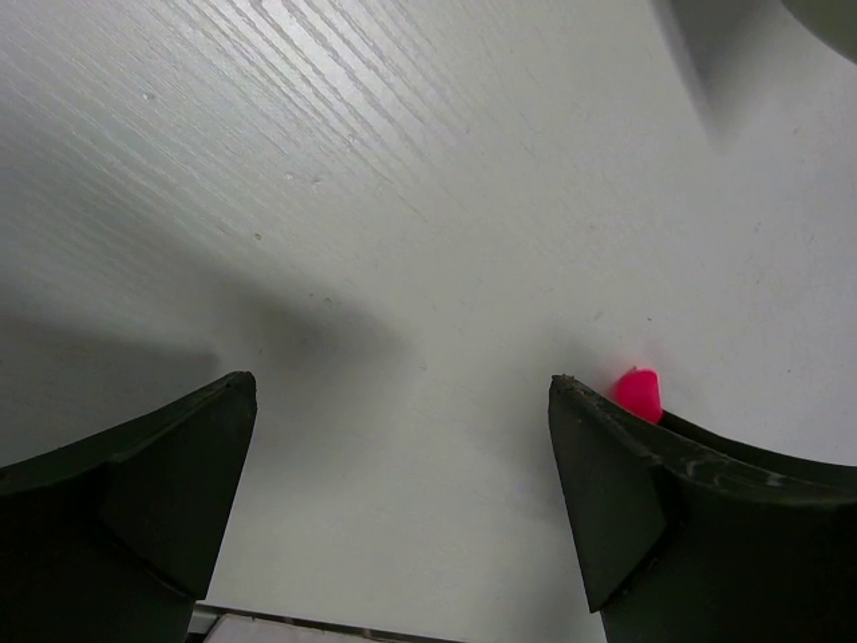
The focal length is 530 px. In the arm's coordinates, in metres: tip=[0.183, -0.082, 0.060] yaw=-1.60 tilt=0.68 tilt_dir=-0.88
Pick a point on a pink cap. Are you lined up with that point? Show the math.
Pink cap: pixel (640, 391)
Spot straight below the gripper: (330, 319)
Offset right in the picture ≈ 0.170 m
Offset up in the picture ≈ -0.080 m
Picture right, in the arm's axes = (cos(yaw), sin(yaw)) = (cos(-1.60), sin(-1.60)) = (-0.029, -1.000)
Picture up, in the arm's axes = (-sin(yaw), cos(yaw)) = (1.000, -0.029)
Move = offset right * picture right + offset up * picture up = 0.170 * (-0.029, -1.000) + (-0.080) * (1.000, -0.029) = (-0.085, -0.168) m
Goal = tip + move = (0.183, -0.082) + (-0.085, -0.168) = (0.098, -0.250) m
Distance to move = sqrt((-0.085)^2 + (-0.168)^2) = 0.188 m
Lined up (within 0.02 m)? 0.188 >= 0.02, so no
